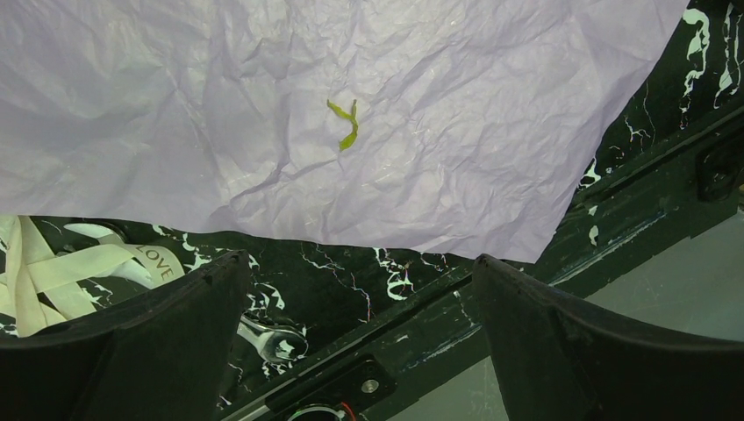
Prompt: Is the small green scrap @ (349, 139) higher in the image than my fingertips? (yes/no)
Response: Yes.

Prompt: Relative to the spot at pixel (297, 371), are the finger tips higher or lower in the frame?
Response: Higher.

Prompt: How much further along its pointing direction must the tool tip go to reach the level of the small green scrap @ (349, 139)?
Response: 15.5 centimeters.

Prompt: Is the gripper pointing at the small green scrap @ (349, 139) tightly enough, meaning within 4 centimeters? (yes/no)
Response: no

